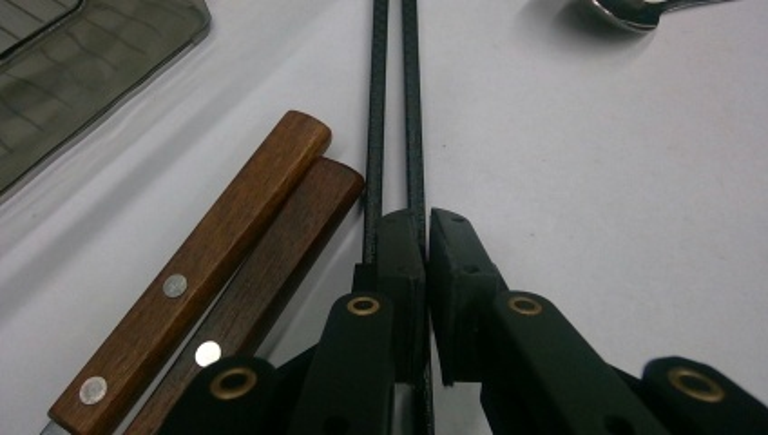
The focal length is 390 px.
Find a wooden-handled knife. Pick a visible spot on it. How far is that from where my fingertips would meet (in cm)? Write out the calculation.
Where the fingertips would meet: at (417, 243), depth ~ 11.4 cm
Wooden-handled knife: at (89, 410), depth ~ 8.9 cm
Forward = object depth - fingertip depth = 8.9 - 11.4 = -2.5 cm
Right of the fingertips ~ -7.6 cm
Down from the fingertips ~ 3.6 cm
Straight-line distance = sqrt(forward**2 + right**2 + down**2) = sqrt((-2.5)**2 + (-7.6)**2 + 3.6**2) = 8.8 cm
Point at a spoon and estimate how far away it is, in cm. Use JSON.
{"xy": [625, 17], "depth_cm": 14.3}
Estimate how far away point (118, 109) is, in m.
0.13
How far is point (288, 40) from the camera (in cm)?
14.9
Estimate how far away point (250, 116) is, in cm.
13.5
